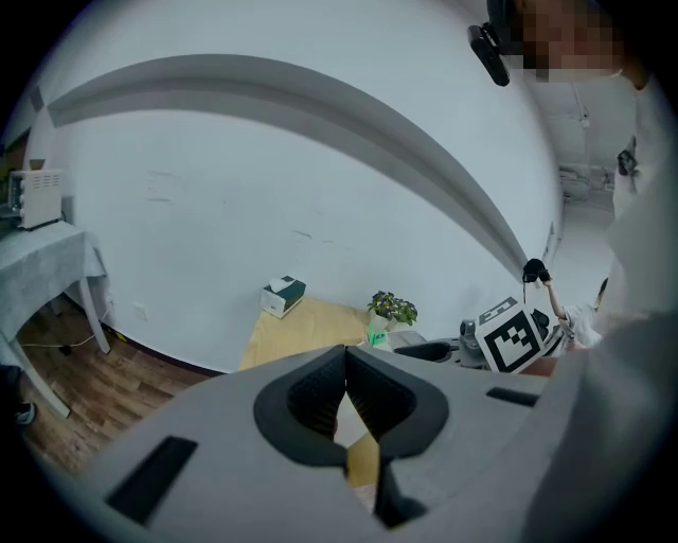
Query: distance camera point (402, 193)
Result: 622 mm
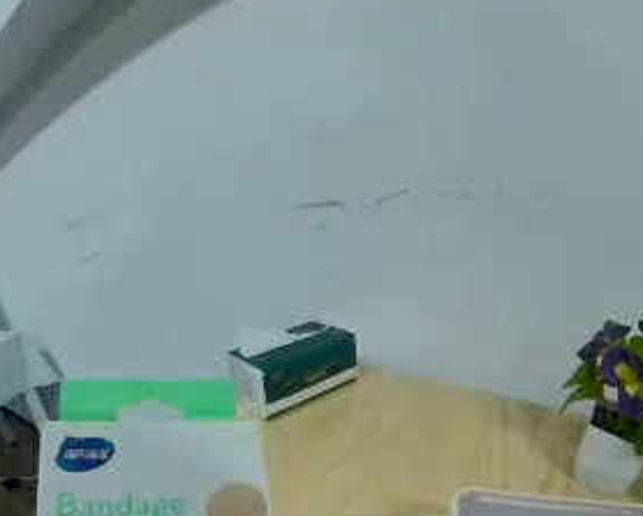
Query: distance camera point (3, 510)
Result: 771 mm
